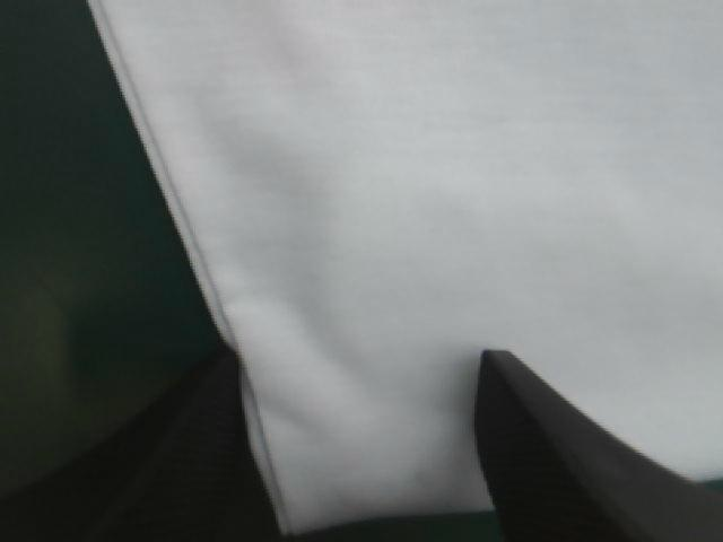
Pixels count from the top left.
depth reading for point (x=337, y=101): 4.4 inches
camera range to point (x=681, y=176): 4.9 inches
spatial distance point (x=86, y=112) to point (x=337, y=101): 1.9 inches
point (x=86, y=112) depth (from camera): 4.3 inches
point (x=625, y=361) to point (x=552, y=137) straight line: 2.2 inches
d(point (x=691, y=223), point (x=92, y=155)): 5.1 inches
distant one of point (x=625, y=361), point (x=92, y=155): Point (x=625, y=361)
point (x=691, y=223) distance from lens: 5.0 inches
